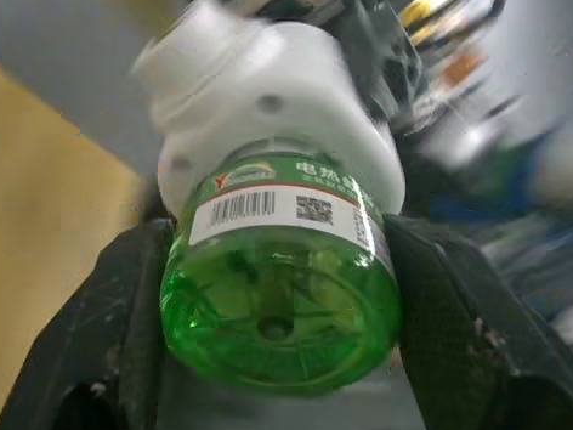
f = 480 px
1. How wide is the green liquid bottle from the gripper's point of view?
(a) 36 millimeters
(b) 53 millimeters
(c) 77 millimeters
a
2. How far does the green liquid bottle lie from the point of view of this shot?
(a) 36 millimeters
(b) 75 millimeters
b
